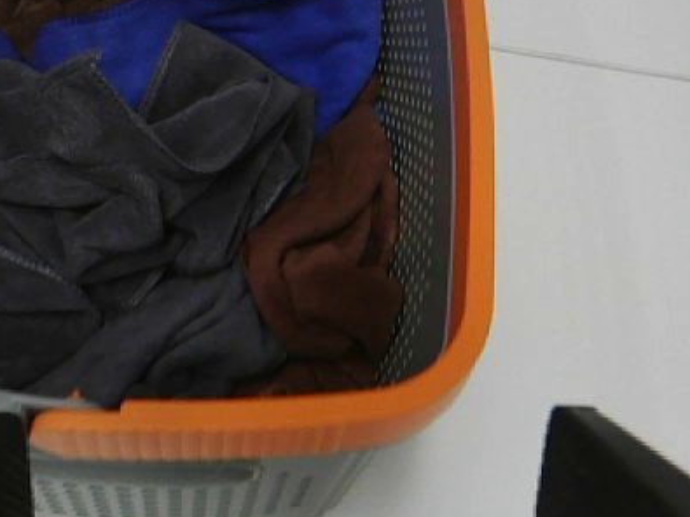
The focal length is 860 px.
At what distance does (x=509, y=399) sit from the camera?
48.6 cm

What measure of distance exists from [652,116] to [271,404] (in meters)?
0.451

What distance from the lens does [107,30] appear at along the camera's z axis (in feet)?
1.591

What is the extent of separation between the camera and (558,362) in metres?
0.502

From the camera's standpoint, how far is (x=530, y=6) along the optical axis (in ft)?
2.149

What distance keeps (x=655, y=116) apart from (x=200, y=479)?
0.451 m

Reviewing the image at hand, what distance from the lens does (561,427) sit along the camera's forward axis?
0.117 m

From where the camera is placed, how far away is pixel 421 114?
414mm

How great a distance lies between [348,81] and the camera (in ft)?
1.602

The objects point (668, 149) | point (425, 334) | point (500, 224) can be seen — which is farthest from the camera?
point (668, 149)

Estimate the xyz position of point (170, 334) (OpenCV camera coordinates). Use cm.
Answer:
(-7.7, 3.4, 37.7)

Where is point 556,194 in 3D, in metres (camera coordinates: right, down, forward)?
(0.135, -0.041, 0.566)

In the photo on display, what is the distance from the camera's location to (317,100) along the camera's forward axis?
1.587ft

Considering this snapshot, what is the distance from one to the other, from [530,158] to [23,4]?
13.10 inches

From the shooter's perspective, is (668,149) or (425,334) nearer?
(425,334)

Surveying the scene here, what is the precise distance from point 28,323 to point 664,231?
39.0 cm

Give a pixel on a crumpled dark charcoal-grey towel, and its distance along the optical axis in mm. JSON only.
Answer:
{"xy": [86, 222], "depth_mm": 389}

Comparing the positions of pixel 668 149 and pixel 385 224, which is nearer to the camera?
pixel 385 224
